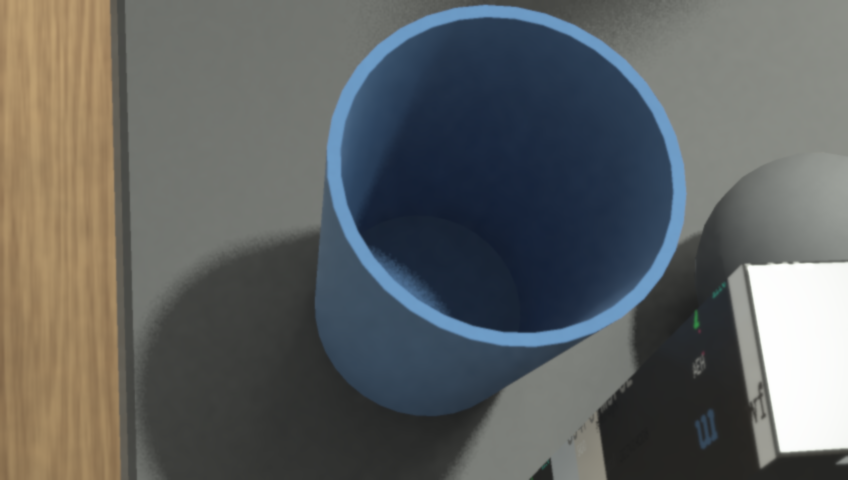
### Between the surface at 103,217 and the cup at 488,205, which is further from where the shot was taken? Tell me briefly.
Looks like the surface at 103,217.

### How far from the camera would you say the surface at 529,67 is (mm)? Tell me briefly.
About 485 mm from the camera.

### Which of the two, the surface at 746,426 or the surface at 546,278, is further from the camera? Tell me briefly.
The surface at 546,278 is further.

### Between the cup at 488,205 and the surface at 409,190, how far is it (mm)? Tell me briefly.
Looks like 21 mm.

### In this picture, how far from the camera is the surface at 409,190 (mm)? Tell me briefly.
Maybe 535 mm.

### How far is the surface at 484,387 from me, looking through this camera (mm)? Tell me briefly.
Approximately 494 mm.

